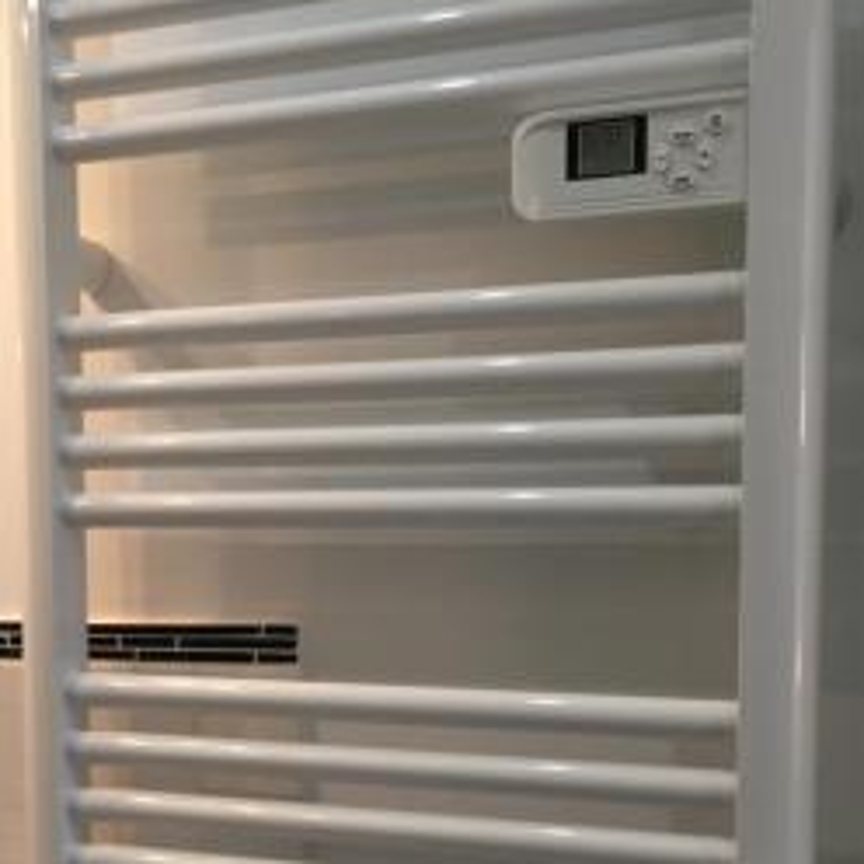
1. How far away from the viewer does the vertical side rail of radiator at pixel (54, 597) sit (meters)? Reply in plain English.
The vertical side rail of radiator at pixel (54, 597) sits about 1.30 metres away.
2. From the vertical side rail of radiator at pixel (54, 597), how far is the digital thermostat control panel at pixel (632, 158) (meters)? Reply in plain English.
Just about 0.44 metres.
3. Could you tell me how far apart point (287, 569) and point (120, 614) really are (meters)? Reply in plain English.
Roughly 0.13 metres.
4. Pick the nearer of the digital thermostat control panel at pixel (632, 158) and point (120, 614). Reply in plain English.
Pretty sure it's the digital thermostat control panel at pixel (632, 158).
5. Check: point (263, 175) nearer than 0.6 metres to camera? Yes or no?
No.
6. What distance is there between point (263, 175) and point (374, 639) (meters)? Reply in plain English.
They're about 0.31 metres apart.
